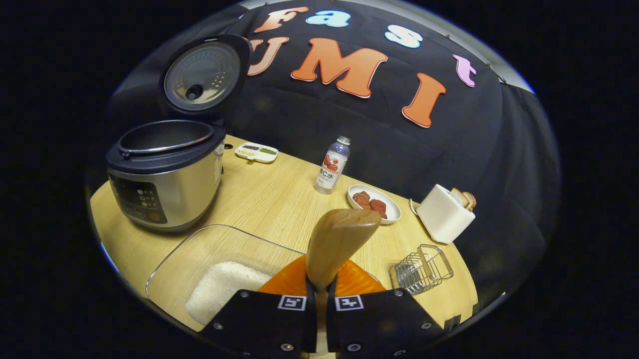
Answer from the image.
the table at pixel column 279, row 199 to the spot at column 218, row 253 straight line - 22.3 centimetres
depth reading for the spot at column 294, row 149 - 71.6 centimetres
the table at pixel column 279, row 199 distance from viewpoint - 39.3 centimetres
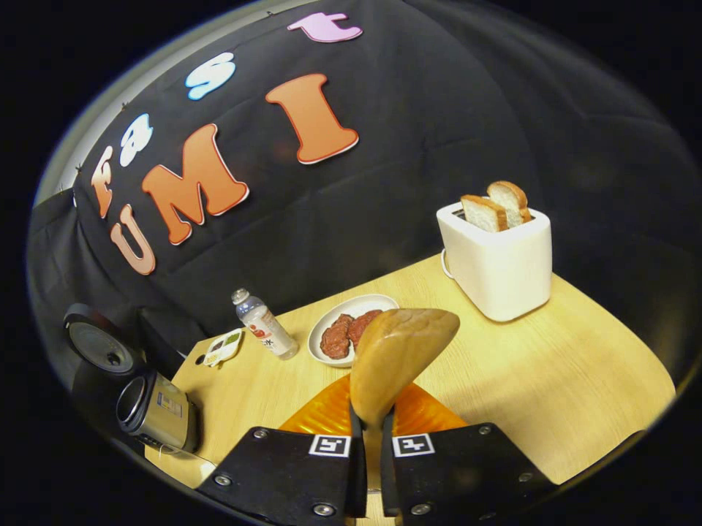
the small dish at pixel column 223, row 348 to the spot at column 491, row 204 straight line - 76.7 centimetres
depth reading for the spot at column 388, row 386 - 8.1 centimetres
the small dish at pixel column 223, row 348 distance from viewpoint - 59.6 centimetres
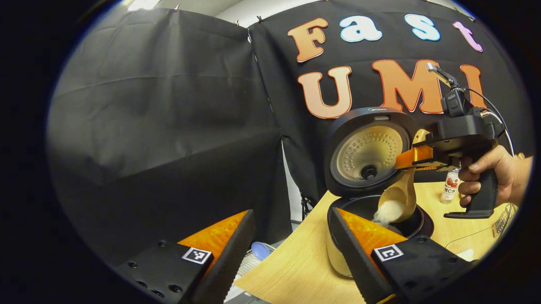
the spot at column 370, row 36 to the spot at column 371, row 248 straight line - 95.7 centimetres
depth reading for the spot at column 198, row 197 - 61.0 centimetres
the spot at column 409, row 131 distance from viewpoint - 24.4 centimetres
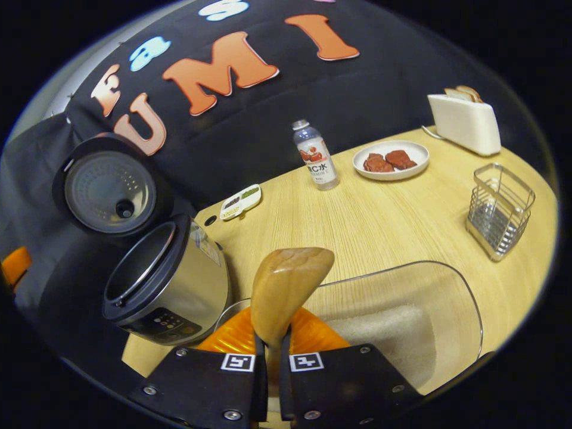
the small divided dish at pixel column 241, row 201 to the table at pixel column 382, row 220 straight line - 44.3 centimetres
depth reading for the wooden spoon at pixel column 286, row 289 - 8.0 centimetres
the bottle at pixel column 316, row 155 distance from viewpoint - 40.0 centimetres
